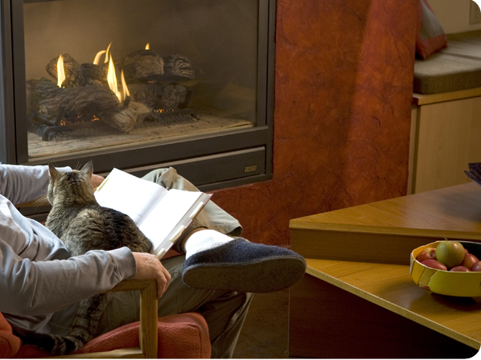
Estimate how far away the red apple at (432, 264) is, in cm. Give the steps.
Opposite edges: (421, 261), (447, 269)
True span ~ 7.8 cm
Span in pixels = sqrt((447 - 421)**2 + (269 - 261)**2) = 27 px
Focal length ~ 1390 px
Depth = focal length * true span / span in pixels = 1390 * 7.8 / 27 = 401.6 cm
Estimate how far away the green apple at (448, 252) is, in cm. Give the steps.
Opposite edges: (435, 253), (465, 253)
True span ~ 8.6 cm
Span in pixels = 465 - 435 = 30 px
Depth = focal length * true span / span in pixels = 1390 * 8.6 / 30 = 398.5 cm
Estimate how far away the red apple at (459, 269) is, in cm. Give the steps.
Opposite edges: (449, 270), (470, 270)
True span ~ 5.9 cm
Span in pixels = 470 - 449 = 21 px
Depth = focal length * true span / span in pixels = 1390 * 5.9 / 21 = 390.5 cm
